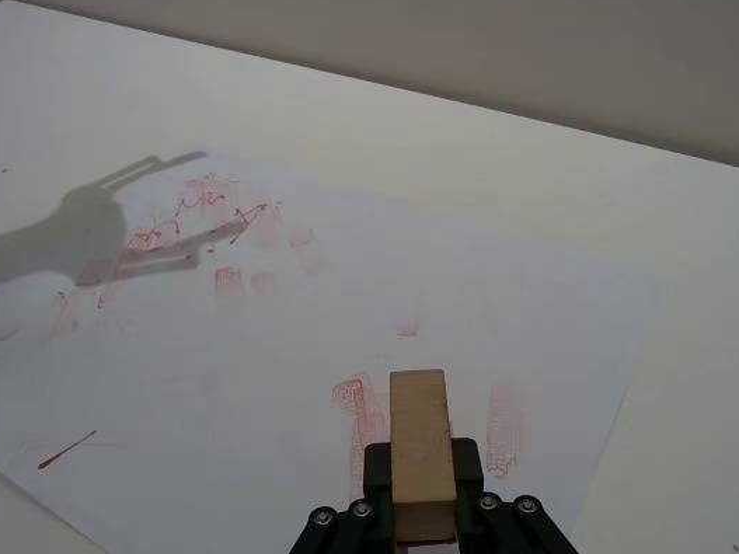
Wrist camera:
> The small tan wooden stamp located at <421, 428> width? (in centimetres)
1.8 cm.
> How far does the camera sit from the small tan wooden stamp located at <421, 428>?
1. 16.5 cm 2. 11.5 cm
1. 16.5 cm
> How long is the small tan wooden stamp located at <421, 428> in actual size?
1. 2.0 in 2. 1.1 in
1. 2.0 in
